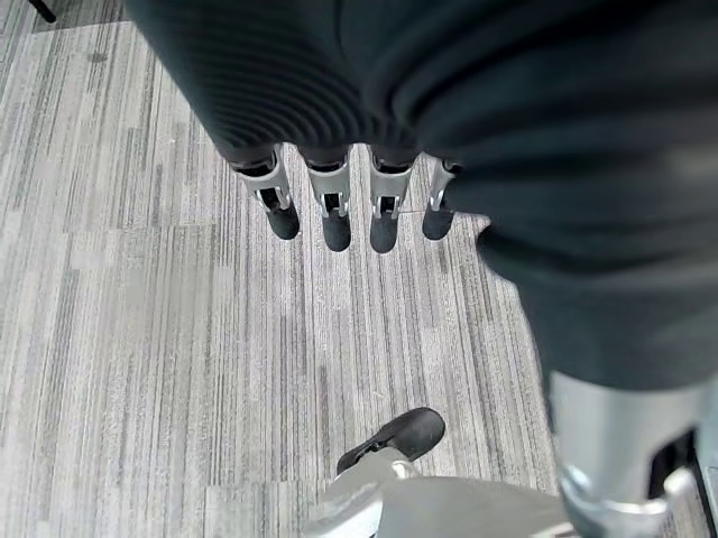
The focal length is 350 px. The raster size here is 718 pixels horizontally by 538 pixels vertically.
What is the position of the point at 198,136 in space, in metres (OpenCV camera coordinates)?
(-0.326, -0.300, 0.679)

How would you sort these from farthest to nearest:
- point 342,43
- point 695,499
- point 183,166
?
point 183,166 → point 695,499 → point 342,43

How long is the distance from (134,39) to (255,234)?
53.8cm

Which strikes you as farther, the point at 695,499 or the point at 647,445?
the point at 695,499

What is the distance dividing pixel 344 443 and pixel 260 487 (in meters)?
0.139

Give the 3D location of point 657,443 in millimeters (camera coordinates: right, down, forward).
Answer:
(56, 29, 66)

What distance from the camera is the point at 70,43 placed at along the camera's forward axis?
2.421 ft

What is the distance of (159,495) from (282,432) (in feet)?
0.653

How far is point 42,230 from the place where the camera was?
63.1cm

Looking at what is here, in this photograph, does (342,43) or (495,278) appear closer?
(342,43)

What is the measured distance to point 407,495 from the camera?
0.172m

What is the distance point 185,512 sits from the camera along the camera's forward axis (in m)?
0.518

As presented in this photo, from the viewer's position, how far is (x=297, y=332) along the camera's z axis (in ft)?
1.917

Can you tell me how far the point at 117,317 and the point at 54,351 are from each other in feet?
0.364

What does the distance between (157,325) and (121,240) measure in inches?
6.97

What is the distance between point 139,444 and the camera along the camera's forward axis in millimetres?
542

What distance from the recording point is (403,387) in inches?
22.12

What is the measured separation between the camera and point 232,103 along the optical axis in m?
0.075

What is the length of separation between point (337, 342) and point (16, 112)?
80.7 centimetres

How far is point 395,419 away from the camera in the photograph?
0.542m

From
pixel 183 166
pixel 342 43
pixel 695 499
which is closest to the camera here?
pixel 342 43

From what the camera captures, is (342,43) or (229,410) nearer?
(342,43)

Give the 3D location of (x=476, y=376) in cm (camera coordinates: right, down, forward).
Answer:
(17.9, 14.0, 56.6)
